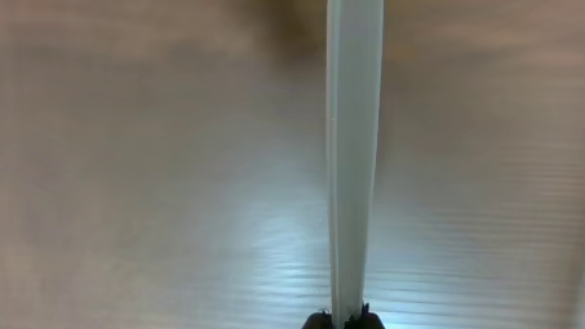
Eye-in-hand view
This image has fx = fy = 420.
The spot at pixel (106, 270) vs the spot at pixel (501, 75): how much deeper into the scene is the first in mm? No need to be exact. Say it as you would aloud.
thirty-seven millimetres
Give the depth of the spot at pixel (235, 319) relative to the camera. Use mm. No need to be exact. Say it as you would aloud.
two hundred forty-seven millimetres
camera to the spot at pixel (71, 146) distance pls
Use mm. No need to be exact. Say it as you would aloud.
two hundred thirty-four millimetres
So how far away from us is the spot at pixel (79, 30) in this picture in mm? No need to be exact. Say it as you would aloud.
two hundred twenty-two millimetres
